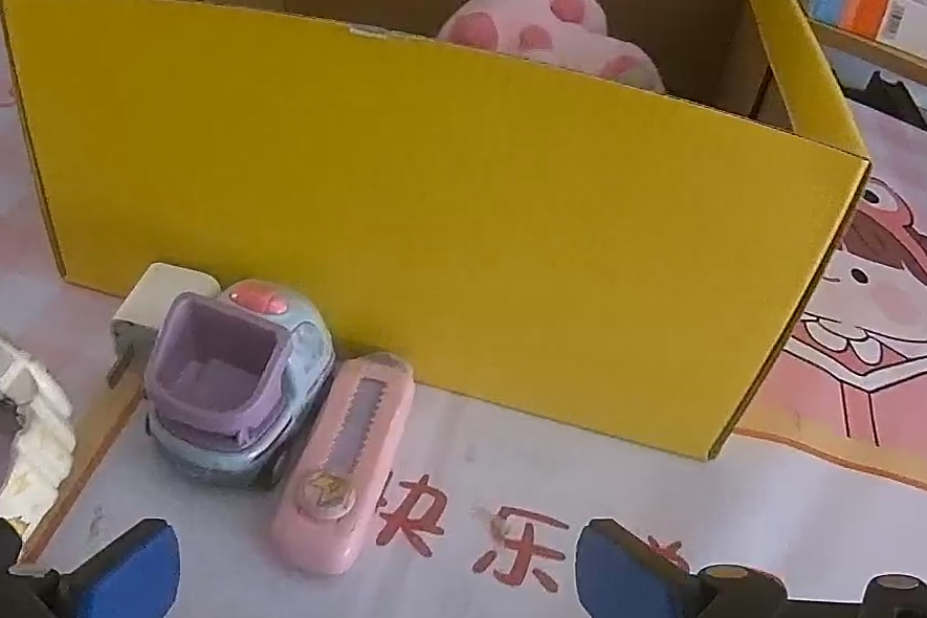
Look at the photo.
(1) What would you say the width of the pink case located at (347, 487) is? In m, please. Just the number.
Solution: 0.025
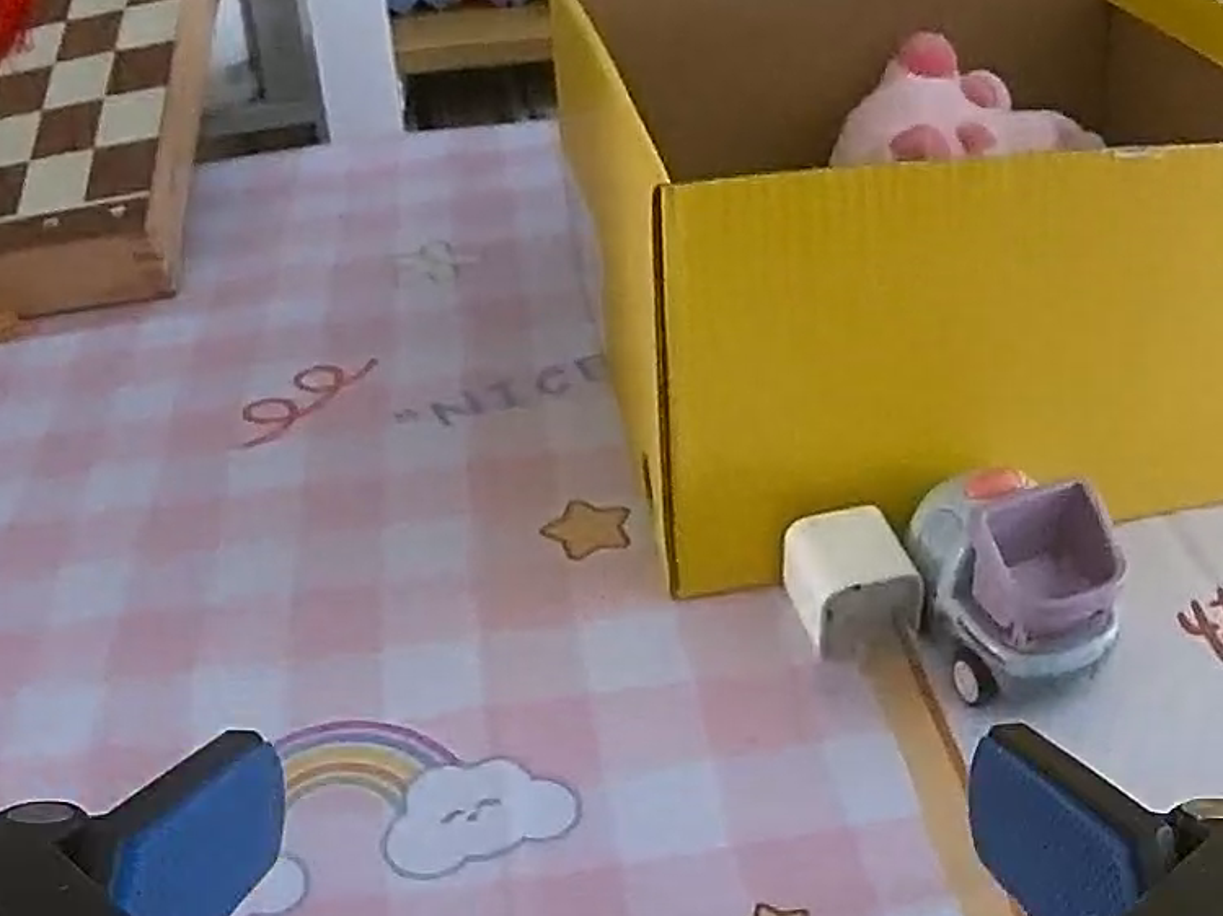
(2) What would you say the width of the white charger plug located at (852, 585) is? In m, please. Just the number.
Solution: 0.031
